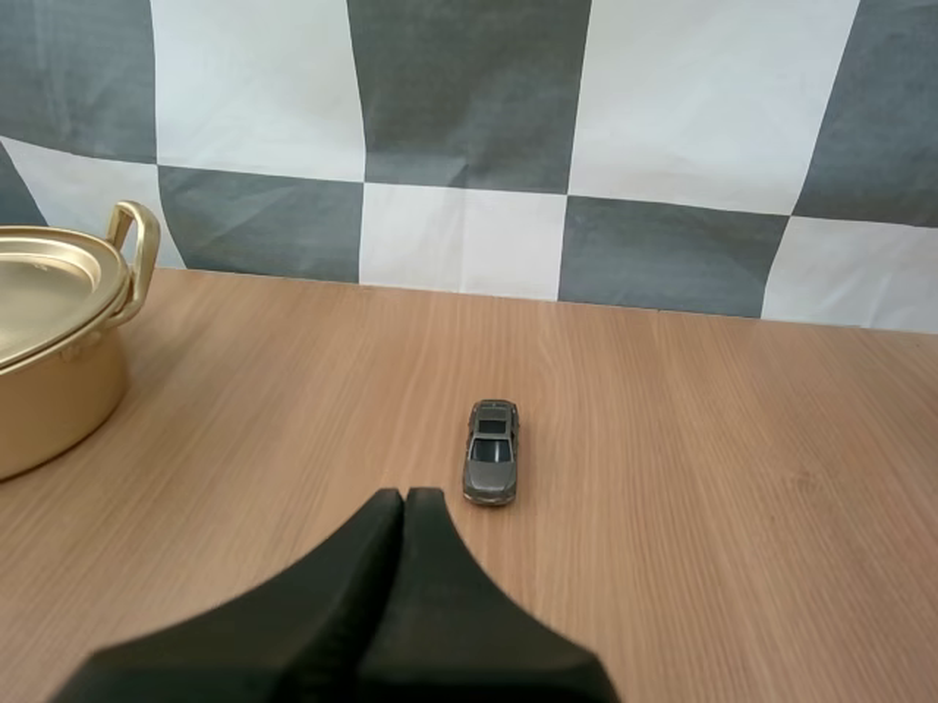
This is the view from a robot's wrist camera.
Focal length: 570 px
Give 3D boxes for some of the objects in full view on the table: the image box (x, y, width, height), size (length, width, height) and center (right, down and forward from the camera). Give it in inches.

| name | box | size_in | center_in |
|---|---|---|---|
| gray toy car | [463, 400, 57, 105] | [2.3, 1.0, 0.9] | [0.5, 2.1, 11.3] |

